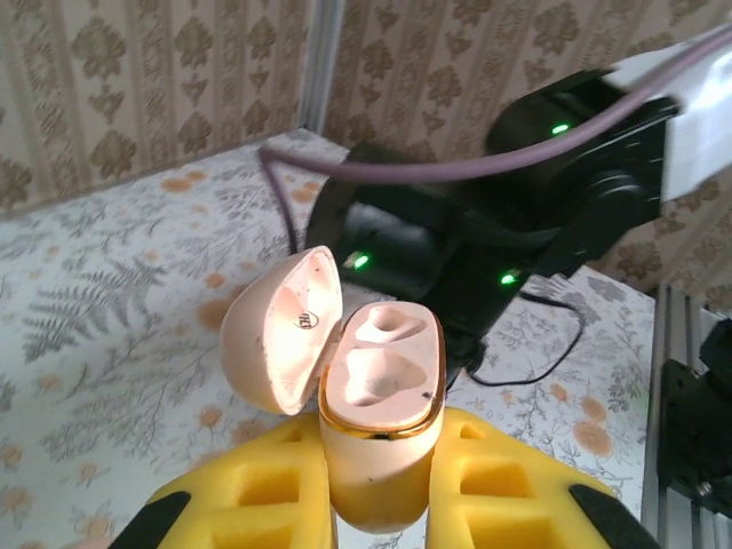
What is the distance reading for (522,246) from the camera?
213 millimetres

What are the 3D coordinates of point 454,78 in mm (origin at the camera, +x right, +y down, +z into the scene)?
(145, -338, 761)

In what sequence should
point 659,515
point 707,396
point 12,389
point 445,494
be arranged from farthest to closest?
point 707,396
point 659,515
point 12,389
point 445,494

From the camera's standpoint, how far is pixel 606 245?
8.23 inches

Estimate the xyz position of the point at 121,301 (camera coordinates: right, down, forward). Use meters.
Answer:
(-0.250, 0.026, 0.446)

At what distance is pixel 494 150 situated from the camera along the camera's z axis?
0.781 feet

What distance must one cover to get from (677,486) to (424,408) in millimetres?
483

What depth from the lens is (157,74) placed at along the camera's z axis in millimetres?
613

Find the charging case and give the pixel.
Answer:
(378,395)

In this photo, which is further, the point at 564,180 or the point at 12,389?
the point at 12,389

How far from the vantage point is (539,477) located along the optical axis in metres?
0.065

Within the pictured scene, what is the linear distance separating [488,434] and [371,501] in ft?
0.076

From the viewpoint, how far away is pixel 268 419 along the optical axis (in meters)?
0.382

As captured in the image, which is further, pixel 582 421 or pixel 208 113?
pixel 208 113

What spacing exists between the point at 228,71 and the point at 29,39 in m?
0.290

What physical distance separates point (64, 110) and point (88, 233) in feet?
0.521

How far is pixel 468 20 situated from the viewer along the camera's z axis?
27.97 inches

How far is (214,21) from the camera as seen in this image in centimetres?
64.7
